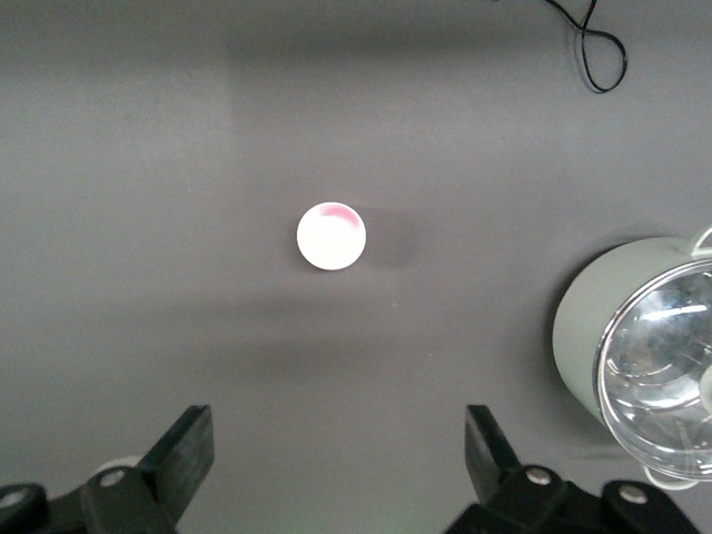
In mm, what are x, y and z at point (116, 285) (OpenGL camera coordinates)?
(-334, -23, -588)

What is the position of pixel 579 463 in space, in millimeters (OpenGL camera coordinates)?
(316, -280, -612)

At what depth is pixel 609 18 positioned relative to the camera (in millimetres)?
503

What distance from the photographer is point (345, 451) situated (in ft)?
2.044

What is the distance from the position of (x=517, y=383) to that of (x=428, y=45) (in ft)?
1.495

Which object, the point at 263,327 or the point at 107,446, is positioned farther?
the point at 107,446

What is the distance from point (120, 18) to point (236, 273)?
1.124 feet

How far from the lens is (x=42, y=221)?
0.576 meters

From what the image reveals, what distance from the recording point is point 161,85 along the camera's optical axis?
0.536 metres

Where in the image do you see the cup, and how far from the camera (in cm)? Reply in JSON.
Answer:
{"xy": [329, 237], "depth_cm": 55.6}

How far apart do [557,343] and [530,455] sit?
7.34 inches

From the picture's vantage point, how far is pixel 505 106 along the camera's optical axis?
0.525 metres

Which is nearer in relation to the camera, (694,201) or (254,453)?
(694,201)

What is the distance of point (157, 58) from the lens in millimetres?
530

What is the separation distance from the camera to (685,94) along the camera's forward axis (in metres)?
0.514

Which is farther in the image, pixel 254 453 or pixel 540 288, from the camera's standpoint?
pixel 254 453

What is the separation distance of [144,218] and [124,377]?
9.22 inches

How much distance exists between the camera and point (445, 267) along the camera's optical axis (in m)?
0.567
